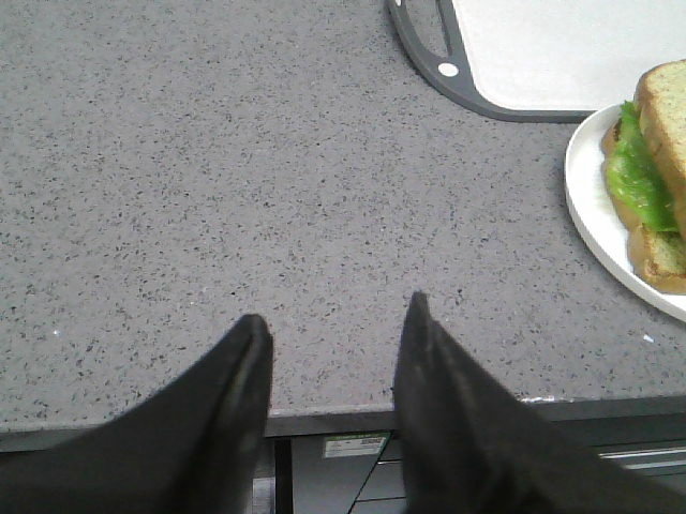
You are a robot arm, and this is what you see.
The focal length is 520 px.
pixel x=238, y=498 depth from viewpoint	9.3 cm
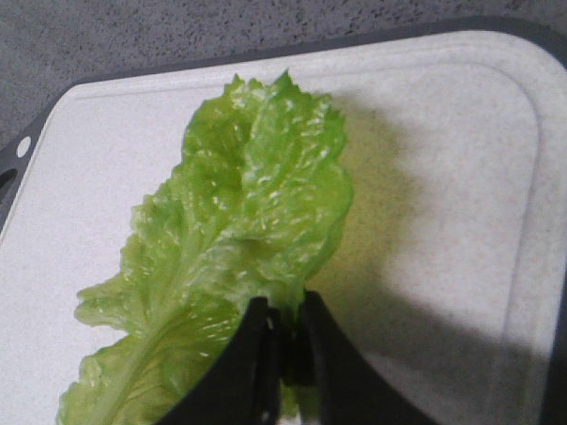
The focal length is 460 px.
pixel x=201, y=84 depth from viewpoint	21.1 cm
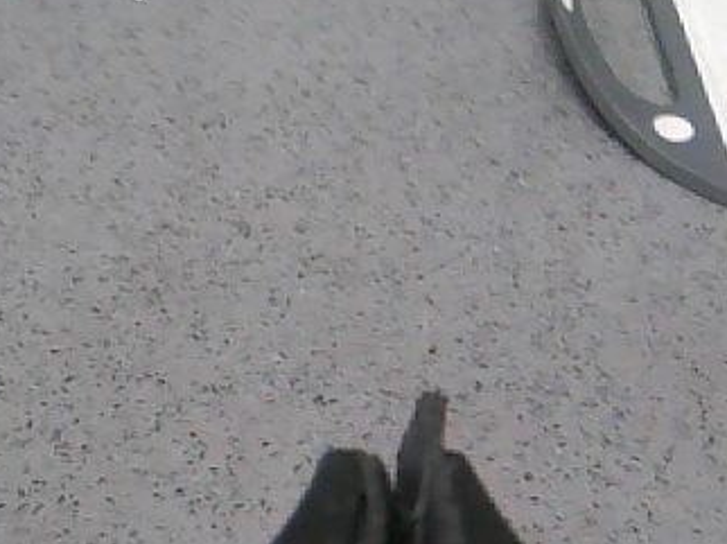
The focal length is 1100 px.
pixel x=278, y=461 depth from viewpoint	32.8 cm
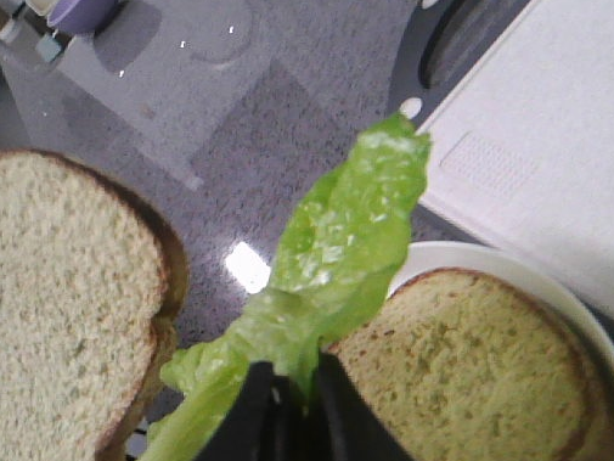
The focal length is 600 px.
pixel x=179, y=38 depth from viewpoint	66.3 cm
